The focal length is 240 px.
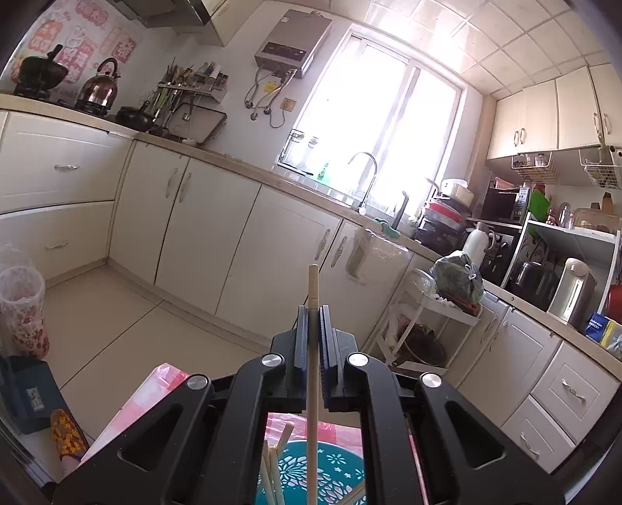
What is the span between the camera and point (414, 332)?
39.49 inches

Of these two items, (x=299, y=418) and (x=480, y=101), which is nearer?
(x=299, y=418)

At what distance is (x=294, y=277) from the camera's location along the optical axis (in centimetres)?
104.3

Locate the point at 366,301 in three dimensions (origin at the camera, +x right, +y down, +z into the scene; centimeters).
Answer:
(26.2, 22.4, 106.4)

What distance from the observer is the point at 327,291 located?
105.2cm

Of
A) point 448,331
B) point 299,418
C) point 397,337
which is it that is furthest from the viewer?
point 448,331

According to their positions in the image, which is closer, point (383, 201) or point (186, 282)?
point (186, 282)

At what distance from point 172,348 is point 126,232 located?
65.1 centimetres

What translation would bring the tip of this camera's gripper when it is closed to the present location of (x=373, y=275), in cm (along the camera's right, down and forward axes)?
(25.7, 5.8, 79.9)

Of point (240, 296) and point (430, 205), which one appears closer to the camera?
point (240, 296)

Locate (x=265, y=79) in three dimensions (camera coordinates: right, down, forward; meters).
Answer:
(-0.300, -1.179, 1.306)

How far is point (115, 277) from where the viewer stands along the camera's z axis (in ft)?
3.265

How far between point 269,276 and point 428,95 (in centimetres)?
182.9

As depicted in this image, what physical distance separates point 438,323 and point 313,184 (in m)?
1.128

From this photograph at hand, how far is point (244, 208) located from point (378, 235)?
55.9cm

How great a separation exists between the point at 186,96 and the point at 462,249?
2.015 meters

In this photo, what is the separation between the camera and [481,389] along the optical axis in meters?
0.674

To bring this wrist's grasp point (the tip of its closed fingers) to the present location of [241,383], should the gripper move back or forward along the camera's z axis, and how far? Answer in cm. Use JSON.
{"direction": "back", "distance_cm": 7.1}

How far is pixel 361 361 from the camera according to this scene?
2.74 inches

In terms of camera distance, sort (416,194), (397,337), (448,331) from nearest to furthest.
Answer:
(397,337)
(448,331)
(416,194)

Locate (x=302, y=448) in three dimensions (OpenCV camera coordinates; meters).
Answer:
(-0.005, 0.159, 0.145)

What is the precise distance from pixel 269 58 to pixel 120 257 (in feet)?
4.907

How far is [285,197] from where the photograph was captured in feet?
3.197

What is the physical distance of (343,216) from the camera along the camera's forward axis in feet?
3.259

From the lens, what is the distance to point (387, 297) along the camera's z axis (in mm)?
1063

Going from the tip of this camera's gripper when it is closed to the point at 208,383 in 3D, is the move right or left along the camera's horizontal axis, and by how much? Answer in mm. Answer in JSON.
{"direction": "left", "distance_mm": 29}

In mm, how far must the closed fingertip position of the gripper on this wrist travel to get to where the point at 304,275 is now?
913
